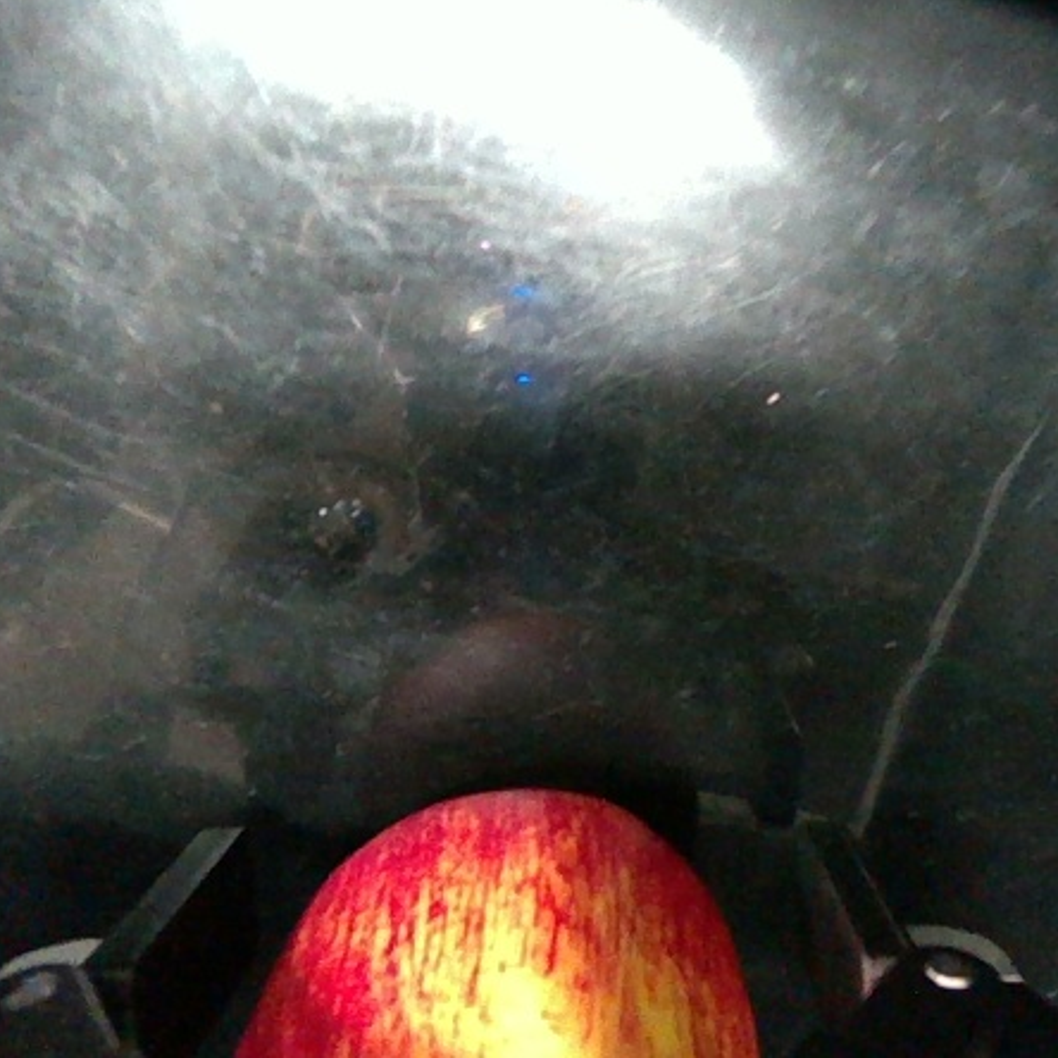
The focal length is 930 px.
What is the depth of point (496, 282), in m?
0.132
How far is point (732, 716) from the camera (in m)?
0.152
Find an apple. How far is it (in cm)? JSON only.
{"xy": [511, 925], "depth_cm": 11.8}
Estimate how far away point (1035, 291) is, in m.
0.135
